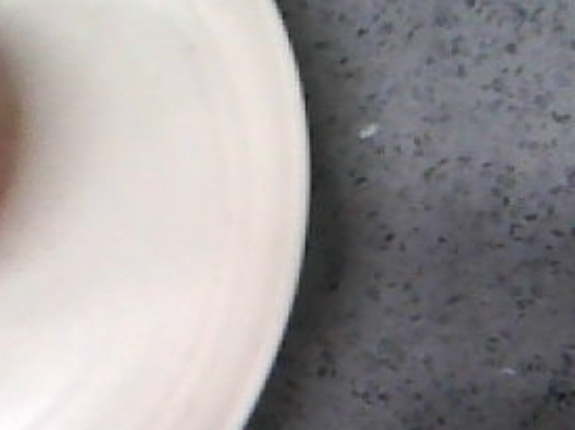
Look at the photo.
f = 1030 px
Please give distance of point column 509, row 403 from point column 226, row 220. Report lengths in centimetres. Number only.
7.0
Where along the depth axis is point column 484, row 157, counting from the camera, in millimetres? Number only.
223
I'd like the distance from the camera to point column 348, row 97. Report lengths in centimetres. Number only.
23.1
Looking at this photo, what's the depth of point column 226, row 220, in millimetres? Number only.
218
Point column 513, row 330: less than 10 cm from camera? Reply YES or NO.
NO
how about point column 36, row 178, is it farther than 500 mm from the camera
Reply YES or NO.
NO
